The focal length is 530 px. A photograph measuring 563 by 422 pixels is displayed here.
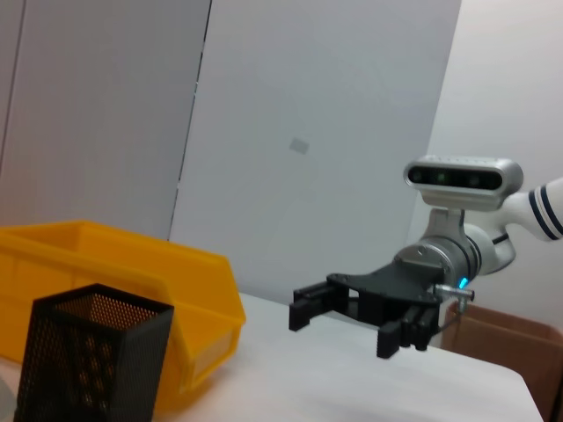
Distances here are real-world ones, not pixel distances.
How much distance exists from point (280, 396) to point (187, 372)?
14.0 cm

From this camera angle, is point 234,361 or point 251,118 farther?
point 251,118

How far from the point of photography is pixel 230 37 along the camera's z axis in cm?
92.7

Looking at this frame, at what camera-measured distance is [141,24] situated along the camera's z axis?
29.43 inches

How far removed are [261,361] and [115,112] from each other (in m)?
0.386

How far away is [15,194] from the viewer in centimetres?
59.0

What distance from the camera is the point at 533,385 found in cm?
246.2

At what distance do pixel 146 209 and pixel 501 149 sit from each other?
2123 millimetres

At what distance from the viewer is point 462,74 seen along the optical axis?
255.1 cm

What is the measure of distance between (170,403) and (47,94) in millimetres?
365

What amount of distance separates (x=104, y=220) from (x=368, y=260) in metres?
0.426

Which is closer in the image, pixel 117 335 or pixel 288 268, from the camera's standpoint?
pixel 117 335

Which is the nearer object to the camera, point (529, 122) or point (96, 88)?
point (96, 88)

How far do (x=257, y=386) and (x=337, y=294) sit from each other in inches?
7.04

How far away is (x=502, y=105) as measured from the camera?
2514 mm

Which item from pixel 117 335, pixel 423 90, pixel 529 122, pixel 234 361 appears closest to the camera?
pixel 117 335

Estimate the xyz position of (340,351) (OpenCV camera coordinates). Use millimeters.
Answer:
(88, 187, 726)

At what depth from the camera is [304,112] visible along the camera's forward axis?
0.906 m

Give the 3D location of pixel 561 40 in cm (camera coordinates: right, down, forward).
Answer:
(128.8, -78.4, 243.6)

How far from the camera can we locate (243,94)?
0.929 metres

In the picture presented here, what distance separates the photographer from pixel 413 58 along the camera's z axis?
0.860 metres

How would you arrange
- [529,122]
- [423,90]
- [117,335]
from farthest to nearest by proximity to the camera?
[529,122], [423,90], [117,335]

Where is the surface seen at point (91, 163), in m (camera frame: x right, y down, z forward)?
(-0.242, -0.065, 0.707)
